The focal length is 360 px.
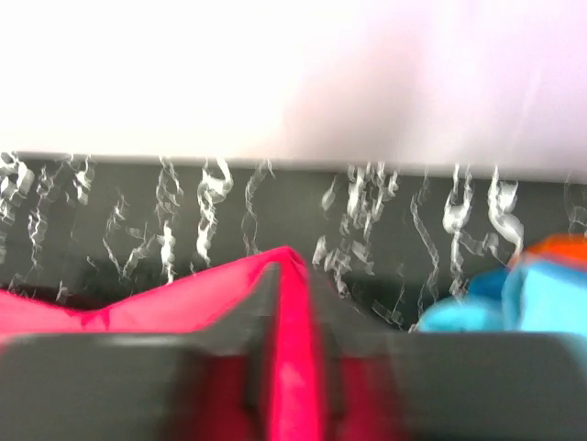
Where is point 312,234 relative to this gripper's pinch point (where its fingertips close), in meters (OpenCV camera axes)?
(0.015, -0.010, 0.165)

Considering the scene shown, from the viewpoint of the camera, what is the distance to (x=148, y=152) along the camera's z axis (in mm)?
335

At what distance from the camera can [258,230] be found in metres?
0.318

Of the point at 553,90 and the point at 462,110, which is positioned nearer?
the point at 553,90

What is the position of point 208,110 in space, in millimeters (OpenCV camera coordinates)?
(-63, -80, 254)

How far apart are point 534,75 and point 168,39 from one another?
196 millimetres

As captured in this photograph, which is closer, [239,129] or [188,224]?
[239,129]

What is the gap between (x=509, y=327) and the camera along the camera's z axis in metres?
0.175

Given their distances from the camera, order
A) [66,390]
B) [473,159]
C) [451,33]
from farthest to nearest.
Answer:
[473,159] → [451,33] → [66,390]

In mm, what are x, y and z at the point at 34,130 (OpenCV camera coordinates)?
(-226, -81, 306)

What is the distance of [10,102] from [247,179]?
0.185 metres

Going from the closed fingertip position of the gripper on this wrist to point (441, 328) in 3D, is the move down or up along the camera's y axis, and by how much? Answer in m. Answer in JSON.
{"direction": "down", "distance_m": 0.041}

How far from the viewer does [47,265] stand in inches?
12.83

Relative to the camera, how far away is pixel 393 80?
206 millimetres

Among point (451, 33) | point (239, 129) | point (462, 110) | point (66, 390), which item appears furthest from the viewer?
point (239, 129)

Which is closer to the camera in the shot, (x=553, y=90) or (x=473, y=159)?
(x=553, y=90)

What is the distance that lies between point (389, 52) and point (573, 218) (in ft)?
0.766

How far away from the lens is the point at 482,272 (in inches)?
11.62

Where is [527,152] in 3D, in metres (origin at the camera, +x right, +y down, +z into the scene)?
(0.181, -0.057, 0.279)

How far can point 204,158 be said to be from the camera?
33.8 centimetres

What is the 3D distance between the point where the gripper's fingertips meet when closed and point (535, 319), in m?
0.114

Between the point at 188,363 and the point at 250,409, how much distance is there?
1.16 inches

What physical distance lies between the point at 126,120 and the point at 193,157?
72mm

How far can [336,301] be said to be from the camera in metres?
0.100

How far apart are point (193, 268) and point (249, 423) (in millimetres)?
262

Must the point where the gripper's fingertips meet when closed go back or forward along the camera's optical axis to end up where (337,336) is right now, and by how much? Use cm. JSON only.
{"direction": "back", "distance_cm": 7.4}

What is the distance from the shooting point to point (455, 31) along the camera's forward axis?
167 millimetres
